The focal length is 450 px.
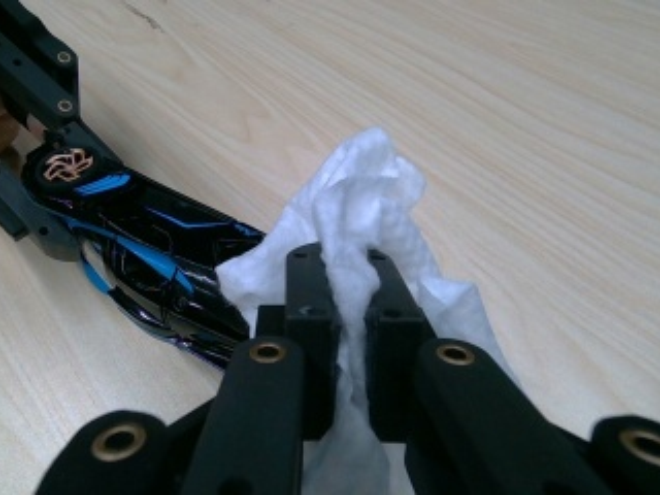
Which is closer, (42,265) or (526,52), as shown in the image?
(42,265)

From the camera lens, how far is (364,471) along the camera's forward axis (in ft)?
0.262

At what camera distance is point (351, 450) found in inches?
3.15

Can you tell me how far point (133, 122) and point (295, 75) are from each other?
0.346ft

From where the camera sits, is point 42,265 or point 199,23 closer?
point 42,265

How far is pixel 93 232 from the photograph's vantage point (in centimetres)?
14.2

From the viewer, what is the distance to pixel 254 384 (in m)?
0.060

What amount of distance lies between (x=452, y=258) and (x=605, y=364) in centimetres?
6.8

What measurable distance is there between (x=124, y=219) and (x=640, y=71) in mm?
310

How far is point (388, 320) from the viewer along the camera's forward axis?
7.4cm

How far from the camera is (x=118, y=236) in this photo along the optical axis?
139mm

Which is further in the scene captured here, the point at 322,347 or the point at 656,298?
the point at 656,298

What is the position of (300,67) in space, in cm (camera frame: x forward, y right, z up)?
(29.1, -2.0, 11.7)

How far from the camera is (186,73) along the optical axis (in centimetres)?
28.7

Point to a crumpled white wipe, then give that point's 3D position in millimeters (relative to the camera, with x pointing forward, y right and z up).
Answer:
[364, 207], at (98, 7, 9)

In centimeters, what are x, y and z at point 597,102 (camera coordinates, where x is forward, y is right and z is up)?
(27.0, 15.2, 8.4)

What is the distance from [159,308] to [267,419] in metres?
0.098

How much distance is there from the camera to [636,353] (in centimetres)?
18.0

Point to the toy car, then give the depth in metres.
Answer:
(153, 256), 0.138 metres
